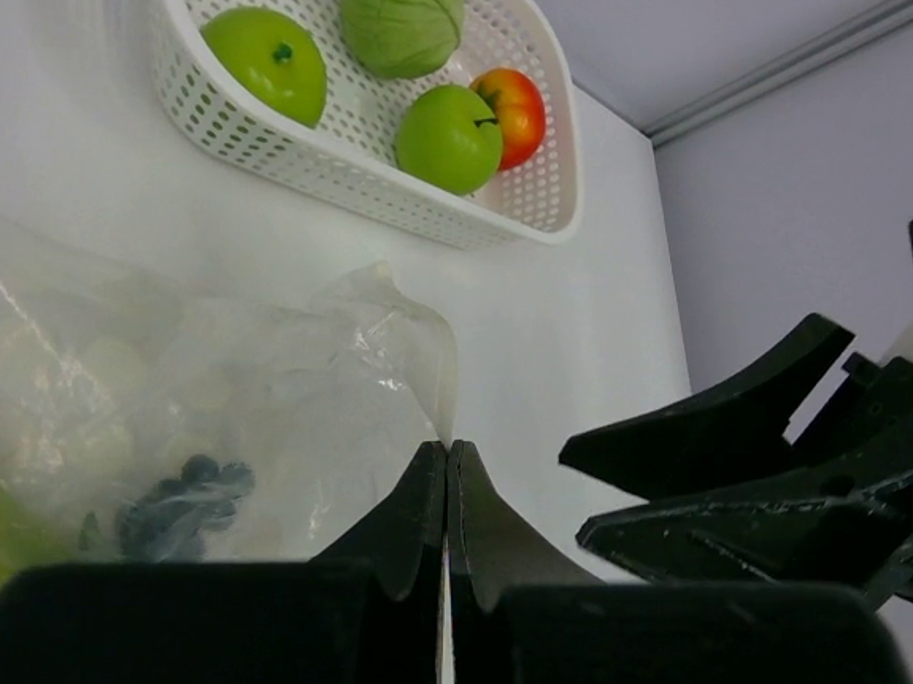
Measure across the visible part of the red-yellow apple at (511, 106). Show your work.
Physical size ≈ 7.5 cm
Edge pixels: (499, 69), (528, 158)
Apparent size = √((528 − 499)² + (158 − 69)²) = 94 px
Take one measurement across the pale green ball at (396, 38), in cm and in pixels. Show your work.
Physical size ≈ 8.9 cm
Edge pixels: (343, 38), (461, 38)
Apparent size = 461 − 343 = 118 px
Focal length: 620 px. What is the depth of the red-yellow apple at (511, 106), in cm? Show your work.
Distance from the camera = focal length × physical size / apparent size = 620 × 7.5 / 94 = 49.5 cm
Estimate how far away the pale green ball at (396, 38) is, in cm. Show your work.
Distance from the camera = focal length × physical size / apparent size = 620 × 8.9 / 118 = 46.8 cm
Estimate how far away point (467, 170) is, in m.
0.46
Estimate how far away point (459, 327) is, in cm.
50.9
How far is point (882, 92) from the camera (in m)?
0.70
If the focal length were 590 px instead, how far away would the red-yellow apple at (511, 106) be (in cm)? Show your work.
Distance from the camera = focal length × physical size / apparent size = 590 × 7.5 / 94 = 47.1 cm
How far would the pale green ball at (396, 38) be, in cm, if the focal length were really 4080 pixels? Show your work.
Distance from the camera = focal length × physical size / apparent size = 4080 × 8.9 / 118 = 307.7 cm
